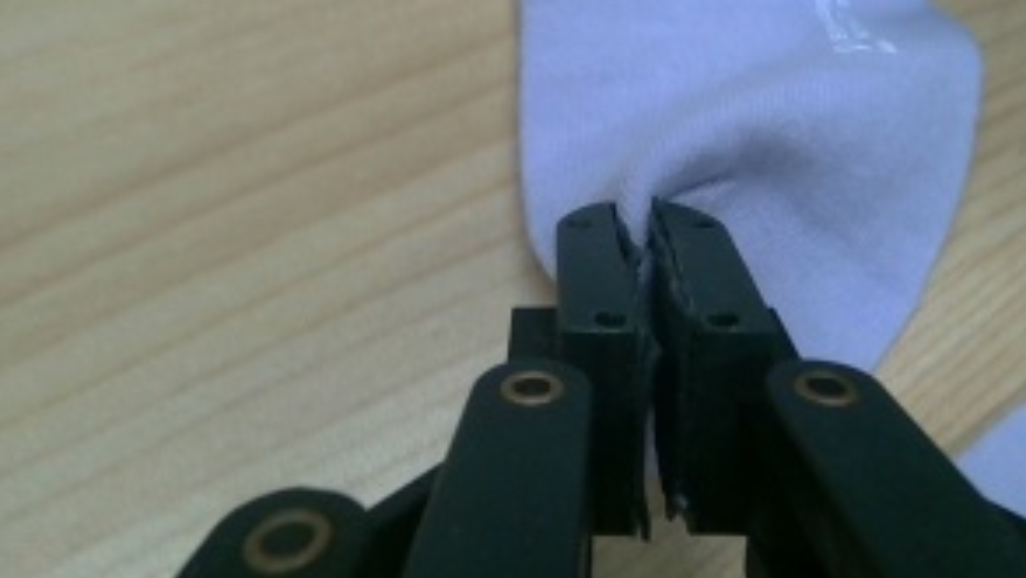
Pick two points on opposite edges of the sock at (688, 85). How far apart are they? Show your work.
True span: about 8.5 cm
Edges: (523, 85), (978, 85)
Apparent span = 978 - 523 = 455 px
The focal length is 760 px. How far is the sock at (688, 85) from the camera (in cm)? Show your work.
Distance = focal length * true span / apparent span = 760 * 8.5 / 455 = 14.2 cm
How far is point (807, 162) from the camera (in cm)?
11.3
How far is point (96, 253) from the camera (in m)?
0.127
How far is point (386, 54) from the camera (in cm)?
14.8
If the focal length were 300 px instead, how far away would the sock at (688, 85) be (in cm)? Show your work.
Distance = focal length * true span / apparent span = 300 * 8.5 / 455 = 5.6 cm
